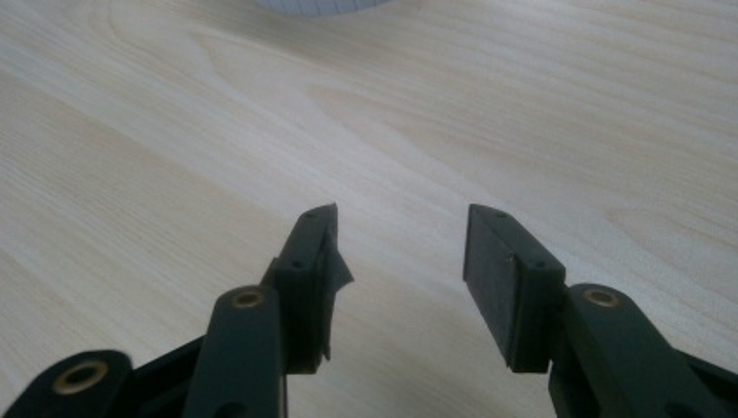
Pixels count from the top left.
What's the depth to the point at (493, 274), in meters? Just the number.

0.087

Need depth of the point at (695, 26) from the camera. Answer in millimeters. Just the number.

167

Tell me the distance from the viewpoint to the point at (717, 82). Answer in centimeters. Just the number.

15.7

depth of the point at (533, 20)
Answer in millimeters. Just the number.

181

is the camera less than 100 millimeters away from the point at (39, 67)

No

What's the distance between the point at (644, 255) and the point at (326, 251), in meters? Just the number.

0.125

